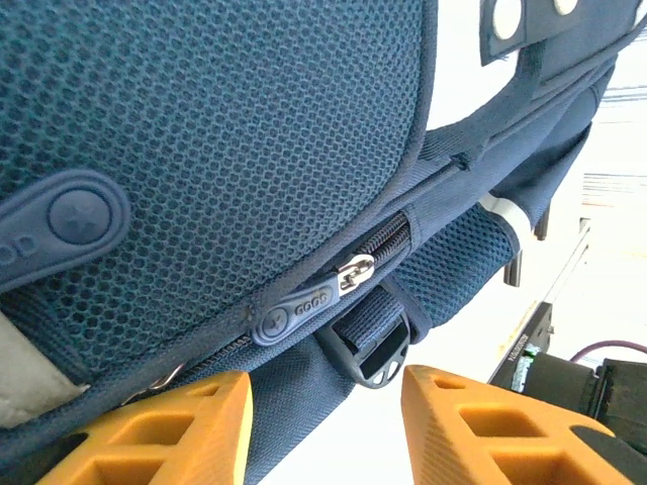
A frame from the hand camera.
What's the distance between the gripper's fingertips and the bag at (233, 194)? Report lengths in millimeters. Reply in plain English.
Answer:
From the end effector fingertips to the bag it is 50 mm.
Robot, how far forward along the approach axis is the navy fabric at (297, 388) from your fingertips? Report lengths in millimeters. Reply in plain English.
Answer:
Projected onto the approach axis, the distance from the fingertips to the navy fabric at (297, 388) comes to 18 mm.
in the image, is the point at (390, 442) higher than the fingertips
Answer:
No.
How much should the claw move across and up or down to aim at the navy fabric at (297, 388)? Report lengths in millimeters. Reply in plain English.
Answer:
The sideways and vertical offset from the gripper's axis to the navy fabric at (297, 388) is 7 mm left and 20 mm down.
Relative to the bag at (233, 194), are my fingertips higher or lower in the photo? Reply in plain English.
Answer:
In the photo, the fingertips appear lower than the bag at (233, 194).
